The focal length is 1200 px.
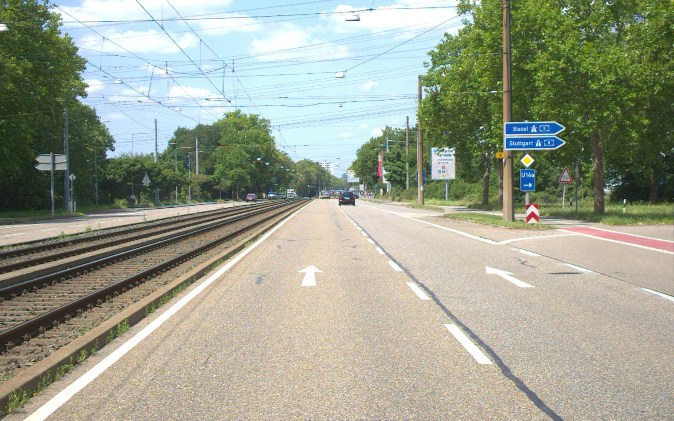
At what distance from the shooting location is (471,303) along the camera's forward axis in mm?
16263

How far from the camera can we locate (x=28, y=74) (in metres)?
70.4

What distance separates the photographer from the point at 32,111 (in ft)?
261

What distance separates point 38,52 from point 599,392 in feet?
244

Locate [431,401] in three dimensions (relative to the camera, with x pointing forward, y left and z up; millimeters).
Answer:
(8698, -703, -1404)

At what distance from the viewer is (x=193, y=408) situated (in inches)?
331

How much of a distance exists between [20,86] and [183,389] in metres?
63.3

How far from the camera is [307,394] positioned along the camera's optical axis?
8.96 meters

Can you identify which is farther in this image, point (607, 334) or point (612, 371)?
point (607, 334)

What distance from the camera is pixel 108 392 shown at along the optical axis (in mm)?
8939

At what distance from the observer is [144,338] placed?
39.5ft

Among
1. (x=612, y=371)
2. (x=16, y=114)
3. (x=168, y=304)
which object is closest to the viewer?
(x=612, y=371)

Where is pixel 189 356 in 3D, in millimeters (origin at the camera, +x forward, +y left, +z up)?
(10952, 1321, -1360)

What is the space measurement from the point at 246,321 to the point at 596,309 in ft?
15.5

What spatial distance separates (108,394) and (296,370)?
179 centimetres

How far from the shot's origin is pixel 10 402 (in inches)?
310

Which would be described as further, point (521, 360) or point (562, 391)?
point (521, 360)

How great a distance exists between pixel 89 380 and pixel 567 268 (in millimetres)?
15176

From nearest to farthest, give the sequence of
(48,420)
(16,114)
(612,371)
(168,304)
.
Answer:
(48,420) → (612,371) → (168,304) → (16,114)

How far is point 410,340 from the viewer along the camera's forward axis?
12.2m

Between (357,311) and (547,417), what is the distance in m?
7.04

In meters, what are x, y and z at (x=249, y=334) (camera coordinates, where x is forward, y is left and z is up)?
(12.55, 0.89, -1.33)
